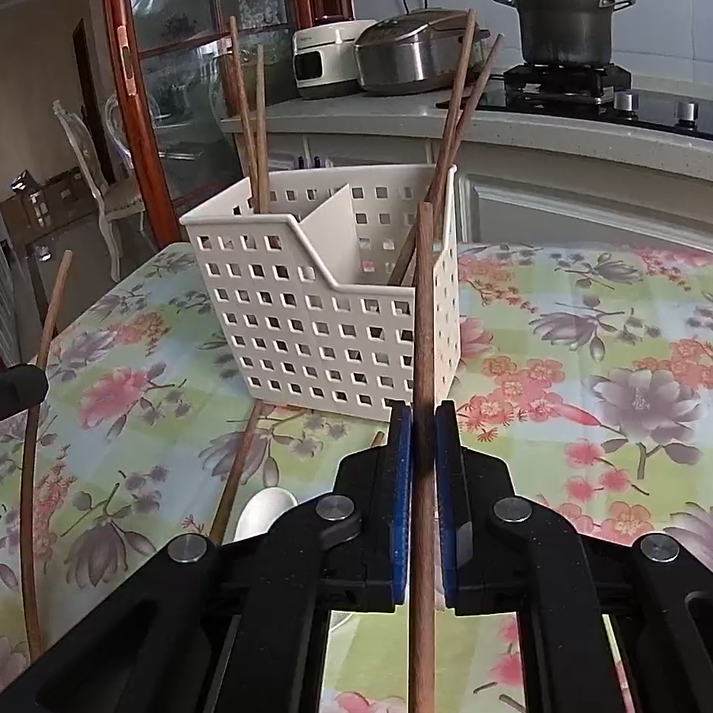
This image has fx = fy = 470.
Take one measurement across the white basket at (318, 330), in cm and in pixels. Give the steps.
Real size ≈ 16.2 cm
Edge pixels: (287, 405), (309, 169)
Size in pixels = √((309 - 287)² + (405 - 169)²) = 237 px
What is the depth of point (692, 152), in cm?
50.5
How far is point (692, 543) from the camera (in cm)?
19.7
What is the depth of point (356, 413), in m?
0.301
